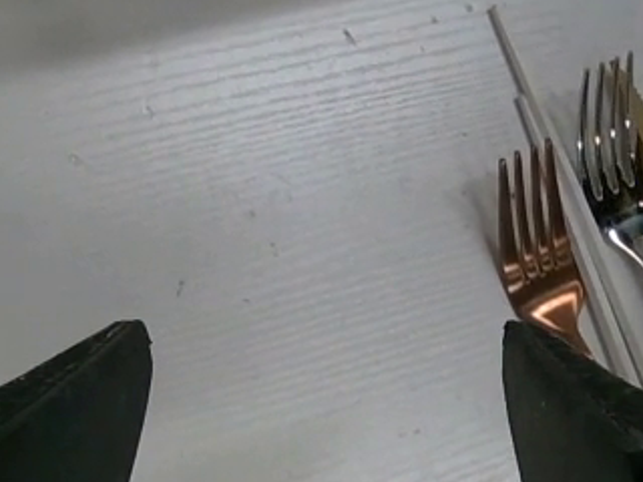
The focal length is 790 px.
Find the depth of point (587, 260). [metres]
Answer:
0.259 metres
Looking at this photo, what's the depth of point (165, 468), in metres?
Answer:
0.217 metres
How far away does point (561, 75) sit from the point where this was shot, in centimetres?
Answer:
26.3 centimetres
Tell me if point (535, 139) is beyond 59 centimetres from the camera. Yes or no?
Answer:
no
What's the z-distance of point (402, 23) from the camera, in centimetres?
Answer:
24.8 centimetres
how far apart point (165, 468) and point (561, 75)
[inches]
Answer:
7.0 inches
